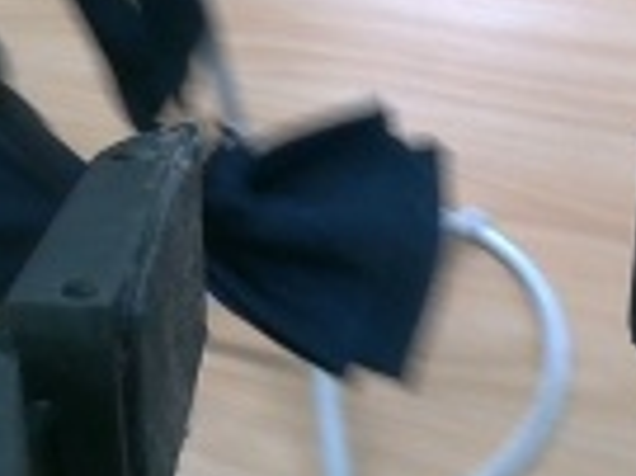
Seen from the camera, pixel (473, 252) lies at a depth of 33 cm.
The image puts pixel (520, 421) at a depth of 28 cm.
The estimated depth of pixel (468, 238) from the camera is 33 cm.
In this image, the depth of pixel (539, 407) is roughly 28 cm.
Of pixel (77, 58) and pixel (628, 101), the camera is farther from pixel (77, 58).
The range from the camera to pixel (614, 205) is 34 cm.
